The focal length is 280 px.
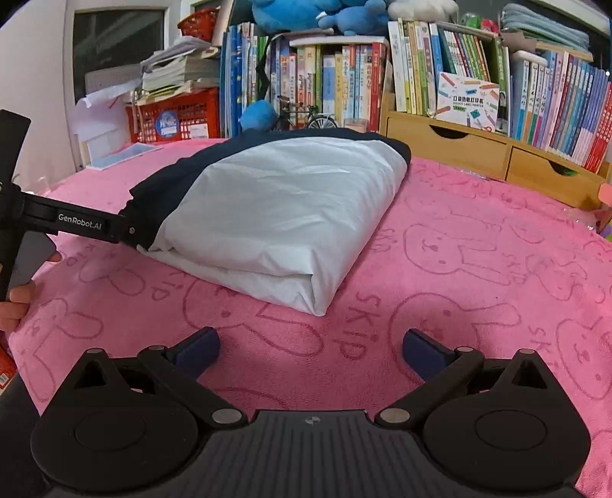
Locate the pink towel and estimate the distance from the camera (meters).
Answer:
(478, 268), 0.213 meters

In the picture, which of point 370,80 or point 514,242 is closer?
point 514,242

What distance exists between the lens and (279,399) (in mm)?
125

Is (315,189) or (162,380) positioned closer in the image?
(162,380)

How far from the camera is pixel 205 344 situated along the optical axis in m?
0.116

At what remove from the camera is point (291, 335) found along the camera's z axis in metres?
0.159

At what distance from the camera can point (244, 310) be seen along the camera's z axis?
0.173m

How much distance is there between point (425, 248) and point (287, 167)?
0.479ft

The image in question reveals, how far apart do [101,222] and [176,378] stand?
175 mm

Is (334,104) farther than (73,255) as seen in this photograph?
Yes

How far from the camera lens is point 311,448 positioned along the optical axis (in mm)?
49

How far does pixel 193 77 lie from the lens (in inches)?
19.53

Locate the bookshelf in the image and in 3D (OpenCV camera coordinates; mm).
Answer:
(344, 77), at (65, -382, 485)

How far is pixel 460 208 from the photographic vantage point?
1.020 feet

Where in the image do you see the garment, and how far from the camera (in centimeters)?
[275, 207], 20.3 centimeters

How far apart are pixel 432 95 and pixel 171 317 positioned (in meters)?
0.577

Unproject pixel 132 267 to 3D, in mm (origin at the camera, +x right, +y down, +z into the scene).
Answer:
(-148, 0, 203)

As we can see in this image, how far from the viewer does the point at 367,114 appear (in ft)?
1.655

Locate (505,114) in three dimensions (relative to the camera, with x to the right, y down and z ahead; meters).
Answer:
(0.362, -0.286, 0.390)

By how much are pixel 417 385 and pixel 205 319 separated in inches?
4.98
